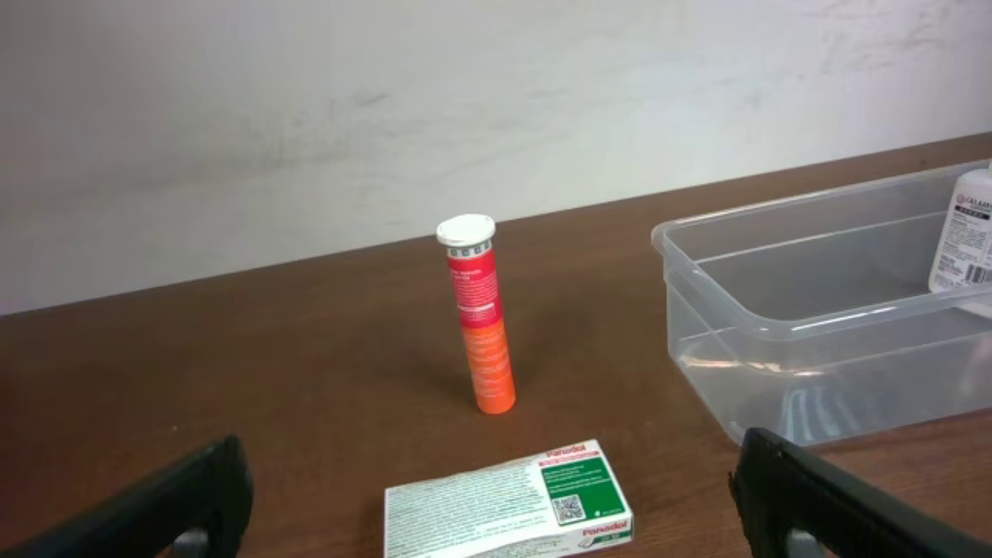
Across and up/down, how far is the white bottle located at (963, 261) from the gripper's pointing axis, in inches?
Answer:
13.2 to the right and 2.9 down
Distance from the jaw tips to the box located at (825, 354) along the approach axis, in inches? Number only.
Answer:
5.2
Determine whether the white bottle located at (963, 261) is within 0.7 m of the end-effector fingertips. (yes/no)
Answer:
Yes
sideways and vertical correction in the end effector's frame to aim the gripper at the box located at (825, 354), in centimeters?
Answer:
16.0 to the right and 6.7 down
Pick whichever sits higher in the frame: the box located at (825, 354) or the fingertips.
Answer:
The box located at (825, 354)
